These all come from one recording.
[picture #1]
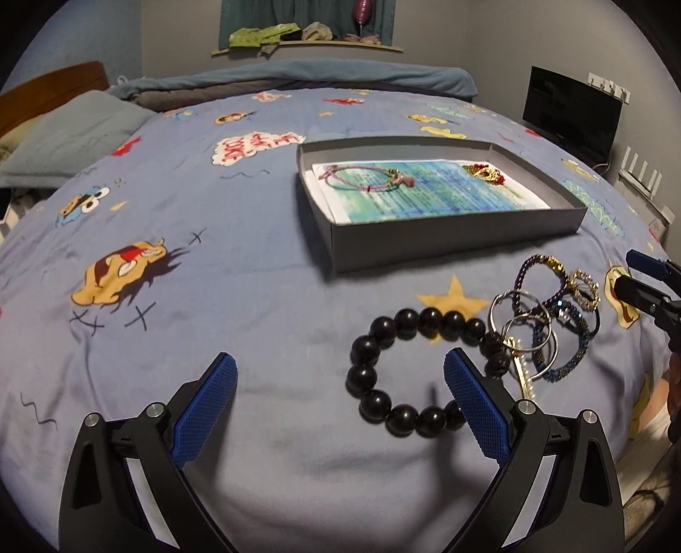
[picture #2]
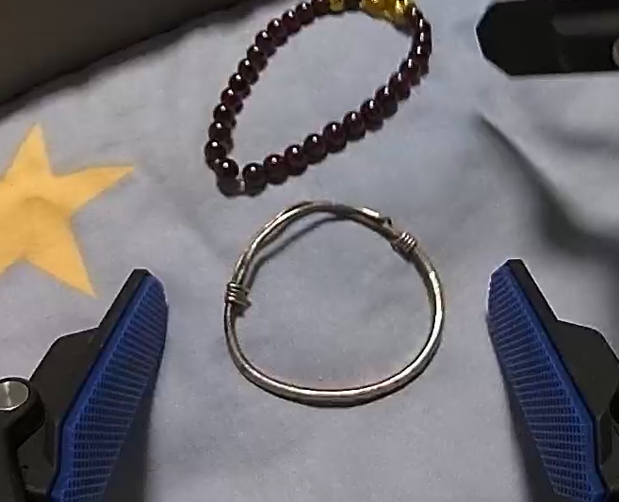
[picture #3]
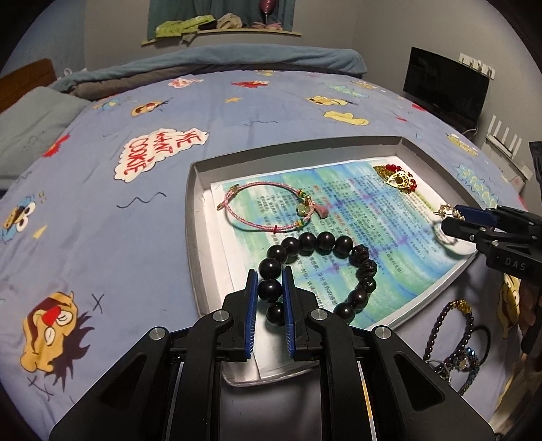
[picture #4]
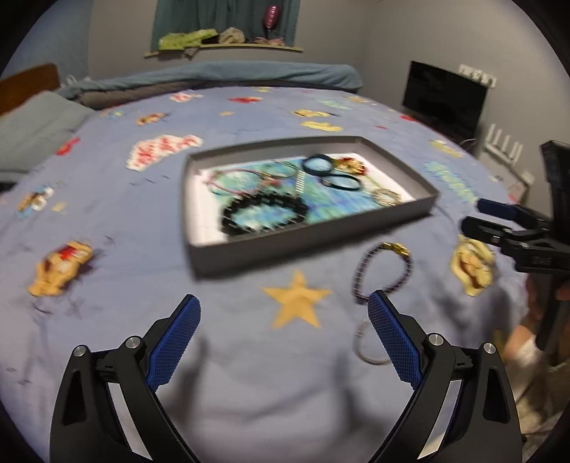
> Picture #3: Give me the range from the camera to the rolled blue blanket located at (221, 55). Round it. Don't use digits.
seventy-seven centimetres
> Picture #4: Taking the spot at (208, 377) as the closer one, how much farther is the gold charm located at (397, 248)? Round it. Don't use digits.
nine centimetres
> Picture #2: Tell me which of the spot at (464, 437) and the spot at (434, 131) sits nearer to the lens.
the spot at (464, 437)
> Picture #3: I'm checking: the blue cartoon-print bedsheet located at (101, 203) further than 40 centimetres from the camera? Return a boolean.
false
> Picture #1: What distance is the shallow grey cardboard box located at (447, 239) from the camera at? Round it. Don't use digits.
seventeen centimetres
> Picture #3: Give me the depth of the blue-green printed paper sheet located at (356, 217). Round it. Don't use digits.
nineteen centimetres
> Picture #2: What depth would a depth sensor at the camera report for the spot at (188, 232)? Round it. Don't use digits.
thirteen centimetres
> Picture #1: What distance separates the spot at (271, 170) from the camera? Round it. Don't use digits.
twenty-nine centimetres
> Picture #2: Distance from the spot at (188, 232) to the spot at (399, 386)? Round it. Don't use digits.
six centimetres
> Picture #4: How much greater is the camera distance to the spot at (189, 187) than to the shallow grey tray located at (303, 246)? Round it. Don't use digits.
five centimetres
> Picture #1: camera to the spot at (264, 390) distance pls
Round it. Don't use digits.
twelve centimetres
